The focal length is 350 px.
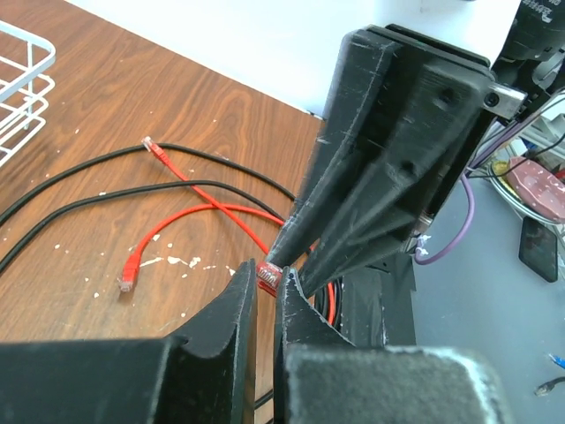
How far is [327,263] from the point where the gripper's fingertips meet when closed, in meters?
0.03

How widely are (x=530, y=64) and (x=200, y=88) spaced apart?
20.50 inches

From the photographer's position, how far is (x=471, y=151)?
0.16 metres

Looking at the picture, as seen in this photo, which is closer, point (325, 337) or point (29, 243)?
point (325, 337)

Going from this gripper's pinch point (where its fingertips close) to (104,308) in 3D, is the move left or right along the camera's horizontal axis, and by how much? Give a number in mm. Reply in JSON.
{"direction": "left", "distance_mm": 171}

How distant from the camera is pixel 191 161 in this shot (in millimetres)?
494

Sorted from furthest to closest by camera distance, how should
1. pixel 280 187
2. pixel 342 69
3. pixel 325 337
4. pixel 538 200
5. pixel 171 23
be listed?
pixel 538 200, pixel 171 23, pixel 280 187, pixel 342 69, pixel 325 337

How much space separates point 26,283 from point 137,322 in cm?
10.7

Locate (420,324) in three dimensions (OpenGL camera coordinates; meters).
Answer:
(0.183, -0.151, -0.472)

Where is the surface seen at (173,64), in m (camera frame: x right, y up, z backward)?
(-0.207, 0.271, -0.618)

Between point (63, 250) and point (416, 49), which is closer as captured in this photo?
point (416, 49)

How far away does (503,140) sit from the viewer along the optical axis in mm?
705

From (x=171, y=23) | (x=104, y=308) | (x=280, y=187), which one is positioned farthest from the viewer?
(x=171, y=23)

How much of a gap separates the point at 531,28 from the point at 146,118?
0.48 m

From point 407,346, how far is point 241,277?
39.3cm

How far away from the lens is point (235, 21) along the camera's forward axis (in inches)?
25.62

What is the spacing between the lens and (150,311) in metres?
0.35

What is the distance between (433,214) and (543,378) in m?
0.49

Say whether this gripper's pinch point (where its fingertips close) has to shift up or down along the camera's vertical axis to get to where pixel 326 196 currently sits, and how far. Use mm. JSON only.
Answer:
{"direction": "up", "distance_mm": 33}

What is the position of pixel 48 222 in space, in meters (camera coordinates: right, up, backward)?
(-0.250, -0.008, -0.355)

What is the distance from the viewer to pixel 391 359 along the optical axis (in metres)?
0.03

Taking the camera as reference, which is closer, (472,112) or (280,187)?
(472,112)

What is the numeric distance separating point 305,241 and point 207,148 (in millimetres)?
389

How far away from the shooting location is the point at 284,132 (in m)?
0.63

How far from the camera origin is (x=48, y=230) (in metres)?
0.35

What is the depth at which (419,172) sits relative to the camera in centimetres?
14.5

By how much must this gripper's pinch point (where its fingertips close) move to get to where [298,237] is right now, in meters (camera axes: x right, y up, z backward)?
(0.013, 0.013, -0.020)
